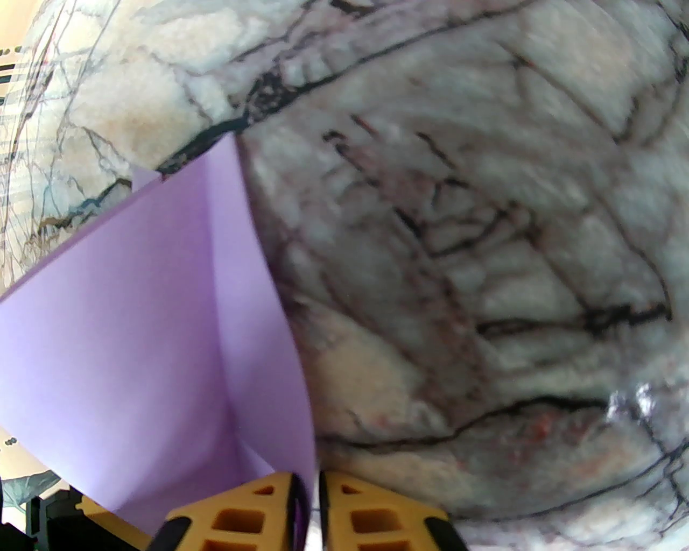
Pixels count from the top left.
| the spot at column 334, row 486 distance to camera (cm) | 7.6 |
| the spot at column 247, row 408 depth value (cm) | 9.9 |
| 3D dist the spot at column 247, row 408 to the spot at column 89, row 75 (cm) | 14.5 |
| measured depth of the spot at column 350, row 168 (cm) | 6.3 |
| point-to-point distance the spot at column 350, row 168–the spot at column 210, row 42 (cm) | 5.0 |
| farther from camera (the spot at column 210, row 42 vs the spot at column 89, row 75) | spot at column 89, row 75 |
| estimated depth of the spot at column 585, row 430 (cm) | 4.8 |
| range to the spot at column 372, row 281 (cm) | 6.7 |
